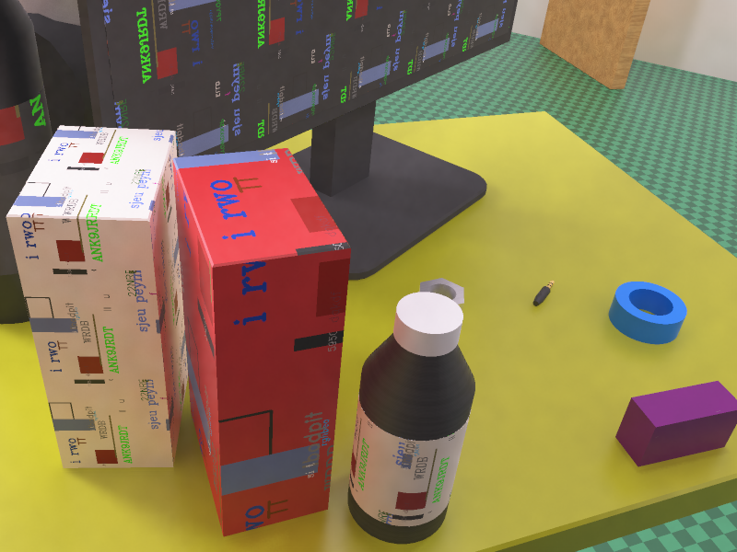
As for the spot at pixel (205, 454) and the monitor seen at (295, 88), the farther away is the monitor seen at (295, 88).
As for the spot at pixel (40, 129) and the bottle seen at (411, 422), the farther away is the spot at pixel (40, 129).
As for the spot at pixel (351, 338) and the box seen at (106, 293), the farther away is the spot at pixel (351, 338).
